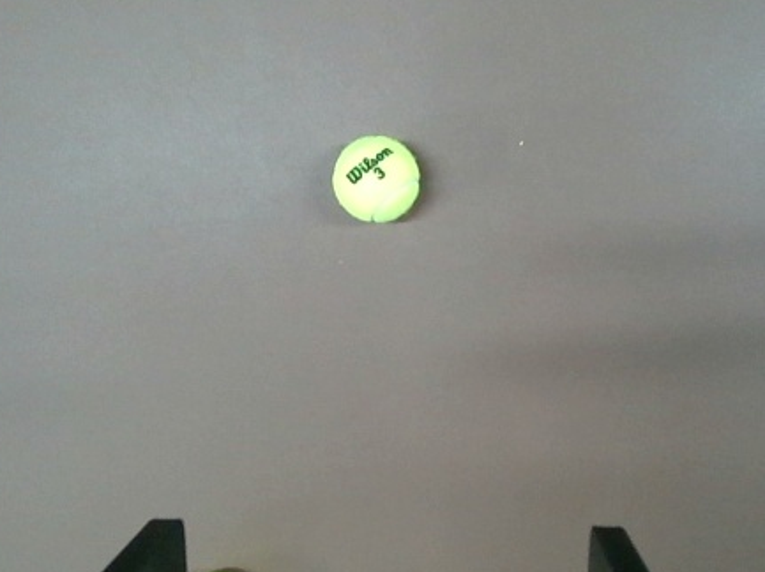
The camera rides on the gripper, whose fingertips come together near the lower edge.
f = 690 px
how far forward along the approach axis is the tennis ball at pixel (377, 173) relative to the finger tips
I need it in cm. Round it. about 37 cm
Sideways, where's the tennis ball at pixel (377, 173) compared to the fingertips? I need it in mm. 31 mm to the left
